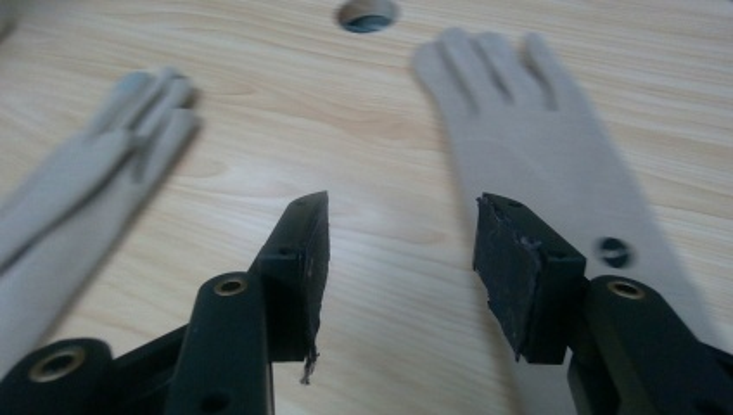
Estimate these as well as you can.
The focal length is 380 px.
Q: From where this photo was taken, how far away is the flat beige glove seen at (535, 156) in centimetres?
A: Roughly 18.4 centimetres.
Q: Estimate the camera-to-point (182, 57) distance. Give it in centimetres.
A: Roughly 28.2 centimetres.
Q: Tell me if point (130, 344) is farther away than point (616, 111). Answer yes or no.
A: No.
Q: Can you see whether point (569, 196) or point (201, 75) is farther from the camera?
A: Point (201, 75).
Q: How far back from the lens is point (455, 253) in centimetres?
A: Roughly 18.3 centimetres.
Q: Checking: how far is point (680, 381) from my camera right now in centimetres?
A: Roughly 5.0 centimetres.
